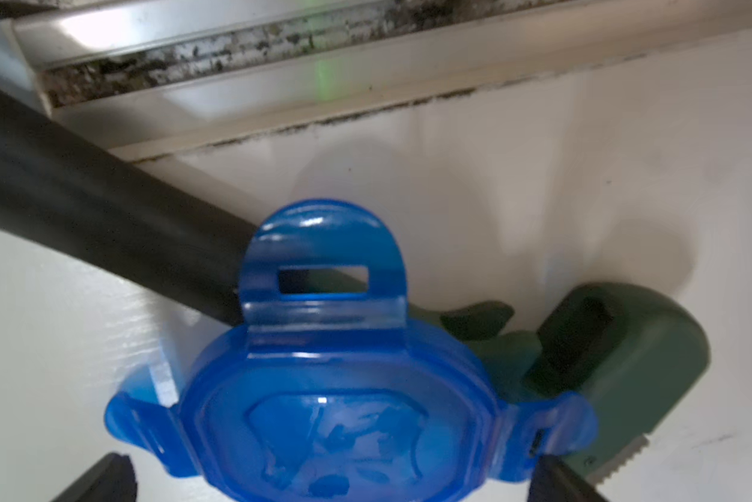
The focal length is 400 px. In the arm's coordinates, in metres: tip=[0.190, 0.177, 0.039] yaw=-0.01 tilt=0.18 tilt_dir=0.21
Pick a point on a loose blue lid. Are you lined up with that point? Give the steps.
Loose blue lid: pixel (337, 424)
Going straight down, the gripper lands at: (326, 448)
Gap right in the picture: about 0.003 m
Gap up in the picture: about 0.008 m
Picture right, in the arm's axes = (cos(yaw), sin(yaw)) = (cos(-0.01), sin(-0.01)) = (1.000, -0.010)
Picture up, in the arm's axes = (-sin(yaw), cos(yaw)) = (0.010, 1.000)
Move = gap right * picture right + gap up * picture up = 0.003 * (1.000, -0.010) + 0.008 * (0.010, 1.000) = (0.003, 0.008) m
Goal = tip + move = (0.190, 0.177) + (0.003, 0.008) = (0.193, 0.185) m
Length of the move = sqrt(0.003^2 + 0.008^2) = 0.009 m
Lined up (within 0.02 m)? 0.009 < 0.02, so yes
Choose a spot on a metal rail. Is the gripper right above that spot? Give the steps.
Metal rail: pixel (319, 30)
Going straight down, the gripper lands at: (326, 448)
Gap right in the picture: about 0.005 m
Gap up in the picture: about 0.090 m
Picture right, in the arm's axes = (cos(yaw), sin(yaw)) = (cos(-0.01), sin(-0.01)) = (1.000, -0.010)
Picture up, in the arm's axes = (-sin(yaw), cos(yaw)) = (0.010, 1.000)
Move = gap right * picture right + gap up * picture up = 0.005 * (1.000, -0.010) + 0.090 * (0.010, 1.000) = (0.006, 0.090) m
Goal = tip + move = (0.190, 0.177) + (0.006, 0.090) = (0.196, 0.267) m
Length of the move = sqrt(0.006^2 + 0.090^2) = 0.090 m
Lined up (within 0.02 m)? 0.090 >= 0.02, so no
